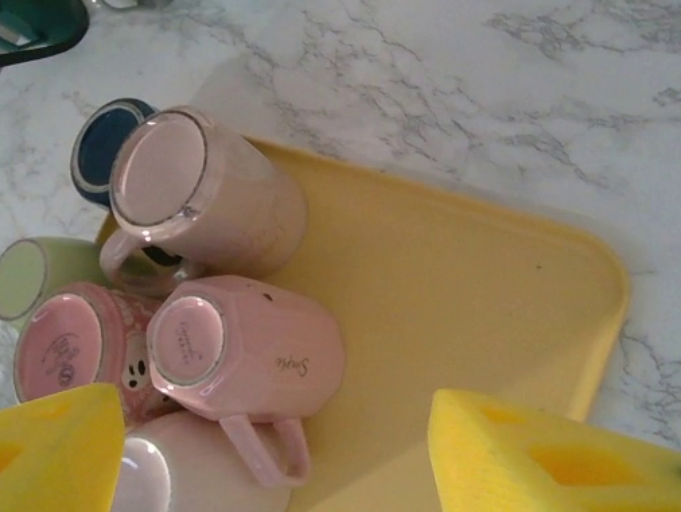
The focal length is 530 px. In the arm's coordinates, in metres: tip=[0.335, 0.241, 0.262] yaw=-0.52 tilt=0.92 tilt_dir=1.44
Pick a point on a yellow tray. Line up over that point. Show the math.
Yellow tray: at (489, 284)
Spot straight below the gripper: (475, 425)
Gap right in the picture ≈ 0.019 m
Gap up in the picture ≈ 0.076 m
Picture right, in the arm's axes = (cos(yaw), sin(yaw)) = (cos(-0.52), sin(-0.52)) = (0.868, -0.497)
Picture up, in the arm's axes = (-sin(yaw), cos(yaw)) = (0.497, 0.868)
Move = gap right * picture right + gap up * picture up = 0.019 * (0.868, -0.497) + 0.076 * (0.497, 0.868) = (0.054, 0.057) m
New position = tip + move = (0.335, 0.241) + (0.054, 0.057) = (0.389, 0.298) m
Distance to move = sqrt(0.054^2 + 0.057^2) = 0.079 m
Lined up already (within 0.02 m)? 0.079 >= 0.02, so no
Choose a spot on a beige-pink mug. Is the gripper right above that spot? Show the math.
Beige-pink mug: at (199, 197)
Spot straight below the gripper: (475, 425)
Gap right in the picture ≈ -0.111 m
Gap up in the picture ≈ 0.114 m
Picture right, in the arm's axes = (cos(yaw), sin(yaw)) = (cos(-0.52), sin(-0.52)) = (0.868, -0.497)
Picture up, in the arm's axes = (-sin(yaw), cos(yaw)) = (0.497, 0.868)
Move = gap right * picture right + gap up * picture up = -0.111 * (0.868, -0.497) + 0.114 * (0.497, 0.868) = (-0.040, 0.154) m
New position = tip + move = (0.335, 0.241) + (-0.040, 0.154) = (0.295, 0.395) m
Distance to move = sqrt((-0.040)^2 + 0.154^2) = 0.159 m
Lined up (within 0.02 m)? 0.159 >= 0.02, so no
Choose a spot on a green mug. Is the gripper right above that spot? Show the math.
Green mug: at (31, 278)
Spot straight below the gripper: (475, 425)
Gap right in the picture ≈ -0.253 m
Gap up in the picture ≈ 0.089 m
Picture right, in the arm's axes = (cos(yaw), sin(yaw)) = (cos(-0.52), sin(-0.52)) = (0.868, -0.497)
Picture up, in the arm's axes = (-sin(yaw), cos(yaw)) = (0.497, 0.868)
Move = gap right * picture right + gap up * picture up = -0.253 * (0.868, -0.497) + 0.089 * (0.497, 0.868) = (-0.175, 0.203) m
New position = tip + move = (0.335, 0.241) + (-0.175, 0.203) = (0.160, 0.444) m
Distance to move = sqrt((-0.175)^2 + 0.203^2) = 0.268 m
Lined up (within 0.02 m)? 0.268 >= 0.02, so no
